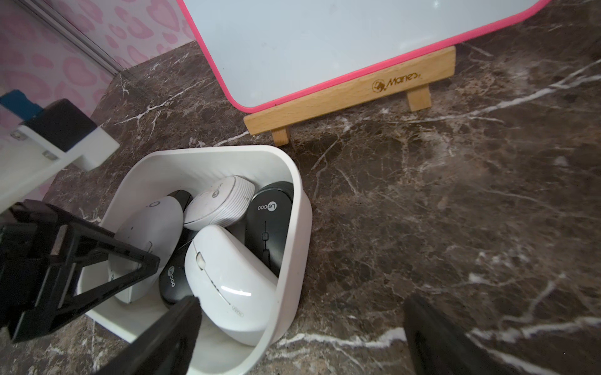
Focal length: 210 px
<question>Report the depth value at pixel (150, 91). Measure in mm. No need to be exact.</question>
<answer>About 491 millimetres.</answer>
<question>Report the depth value at pixel (486, 162). Measure in mm. No need to be exact.</question>
<answer>About 176 millimetres.</answer>
<question>Report the depth value at pixel (178, 77). Measure in mm. No need to be exact.</question>
<answer>About 464 millimetres.</answer>
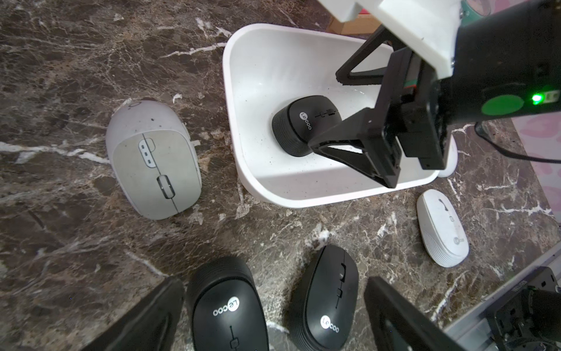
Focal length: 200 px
<question>Report the depth value at pixel (120, 274). Measure in mm. No need to be exact.</question>
<answer>About 161 millimetres.</answer>
<question>Report the depth value at pixel (258, 274). Measure in mm. No need to be exact.</question>
<answer>About 196 millimetres.</answer>
<question>Report the depth value at pixel (135, 293). Measure in mm. No need to be exact.</question>
<answer>About 161 millimetres.</answer>
